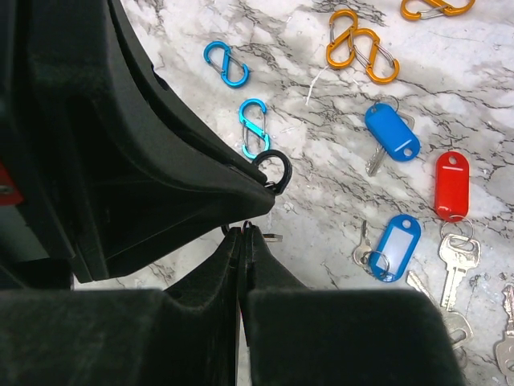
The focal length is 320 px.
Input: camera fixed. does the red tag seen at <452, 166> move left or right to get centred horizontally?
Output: Left
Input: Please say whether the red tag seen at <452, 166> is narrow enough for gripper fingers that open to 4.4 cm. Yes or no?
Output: Yes
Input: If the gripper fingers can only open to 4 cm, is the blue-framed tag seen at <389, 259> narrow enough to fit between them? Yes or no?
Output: Yes
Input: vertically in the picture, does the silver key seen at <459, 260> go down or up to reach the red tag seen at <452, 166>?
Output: Up
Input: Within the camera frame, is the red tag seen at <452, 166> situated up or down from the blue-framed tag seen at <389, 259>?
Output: Up
